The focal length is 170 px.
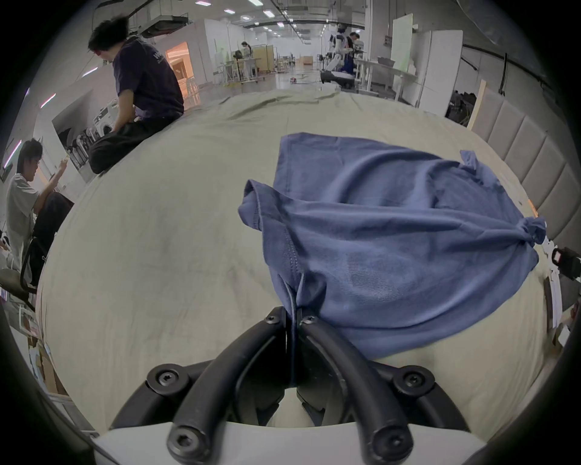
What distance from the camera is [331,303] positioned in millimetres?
126

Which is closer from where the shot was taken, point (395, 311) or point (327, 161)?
point (395, 311)

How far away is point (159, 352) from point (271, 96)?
75.9 cm

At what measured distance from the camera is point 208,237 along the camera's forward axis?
17.5cm

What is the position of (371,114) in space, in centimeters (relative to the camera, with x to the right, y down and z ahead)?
(23.7, -35.1, 39.4)

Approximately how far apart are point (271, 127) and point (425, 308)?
1.307 feet

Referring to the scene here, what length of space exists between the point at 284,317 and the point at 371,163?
23.6 centimetres

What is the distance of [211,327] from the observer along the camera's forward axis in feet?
0.408

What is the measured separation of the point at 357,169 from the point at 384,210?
0.284 feet

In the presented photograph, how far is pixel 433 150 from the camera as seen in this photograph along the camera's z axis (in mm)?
291

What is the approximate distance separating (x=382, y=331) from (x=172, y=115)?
37.32 inches

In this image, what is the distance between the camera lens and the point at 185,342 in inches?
4.53

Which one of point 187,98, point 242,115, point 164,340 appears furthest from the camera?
point 187,98

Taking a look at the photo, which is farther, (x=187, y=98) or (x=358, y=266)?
(x=187, y=98)

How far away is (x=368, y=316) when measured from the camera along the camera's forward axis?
0.118m

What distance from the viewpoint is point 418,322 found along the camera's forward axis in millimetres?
110

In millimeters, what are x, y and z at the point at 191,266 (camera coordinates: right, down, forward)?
(-102, 35, 157)

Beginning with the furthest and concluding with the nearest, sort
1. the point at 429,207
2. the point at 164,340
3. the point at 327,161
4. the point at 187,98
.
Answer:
the point at 187,98
the point at 327,161
the point at 429,207
the point at 164,340

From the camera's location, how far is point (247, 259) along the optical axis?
160 millimetres

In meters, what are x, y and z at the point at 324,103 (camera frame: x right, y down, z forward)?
(0.108, -0.412, 0.439)

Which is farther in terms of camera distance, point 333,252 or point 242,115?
point 242,115

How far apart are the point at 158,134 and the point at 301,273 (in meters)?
0.708

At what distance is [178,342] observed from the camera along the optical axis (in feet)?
0.375
